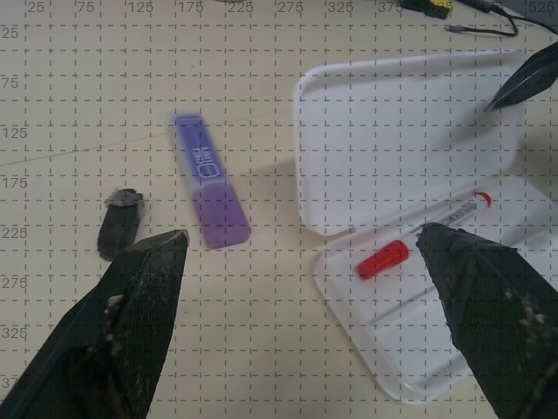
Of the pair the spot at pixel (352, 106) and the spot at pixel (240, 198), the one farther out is the spot at pixel (240, 198).
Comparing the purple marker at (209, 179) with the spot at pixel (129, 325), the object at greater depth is the purple marker at (209, 179).
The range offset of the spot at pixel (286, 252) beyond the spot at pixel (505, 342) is 14.7 cm.
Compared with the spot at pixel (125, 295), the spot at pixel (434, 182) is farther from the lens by 18.7 cm.
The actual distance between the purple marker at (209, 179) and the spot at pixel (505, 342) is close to 17.8 cm.
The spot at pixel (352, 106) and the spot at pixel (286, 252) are 9.4 cm apart.
